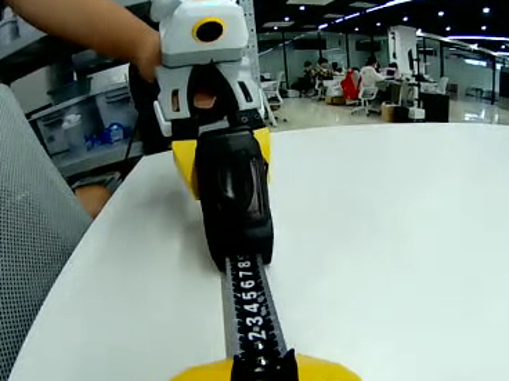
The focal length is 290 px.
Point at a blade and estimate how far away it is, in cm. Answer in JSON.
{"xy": [256, 343], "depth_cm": 12.6}
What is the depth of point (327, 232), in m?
0.23
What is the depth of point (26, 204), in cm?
21.0
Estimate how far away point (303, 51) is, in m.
5.45
